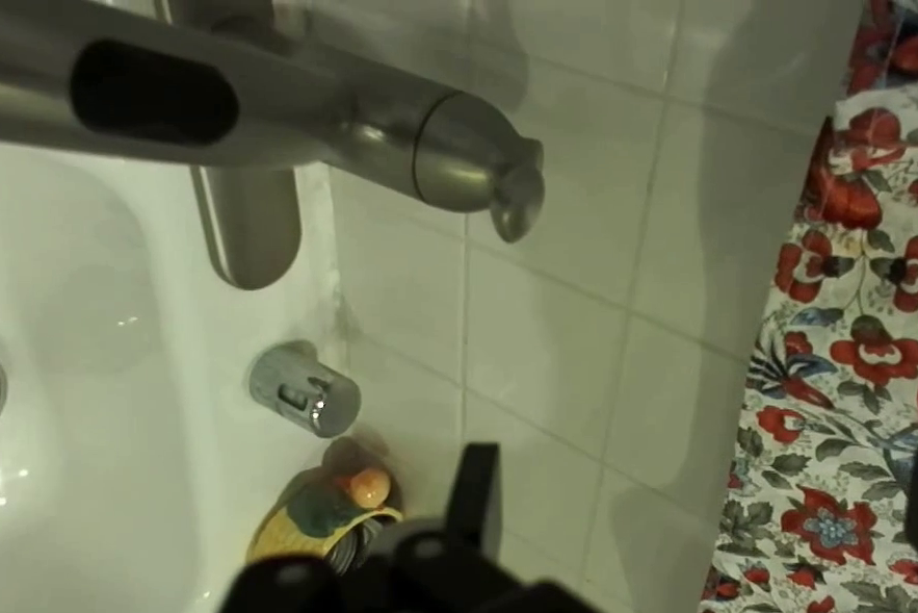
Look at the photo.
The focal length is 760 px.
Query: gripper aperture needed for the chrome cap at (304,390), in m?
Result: 0.041 meters
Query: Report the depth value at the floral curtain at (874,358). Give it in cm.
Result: 25.2 centimeters
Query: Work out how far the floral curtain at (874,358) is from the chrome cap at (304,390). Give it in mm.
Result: 352 millimeters
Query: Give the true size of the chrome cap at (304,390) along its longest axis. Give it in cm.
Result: 7.6 centimeters
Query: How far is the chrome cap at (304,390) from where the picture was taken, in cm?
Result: 48.1 centimeters
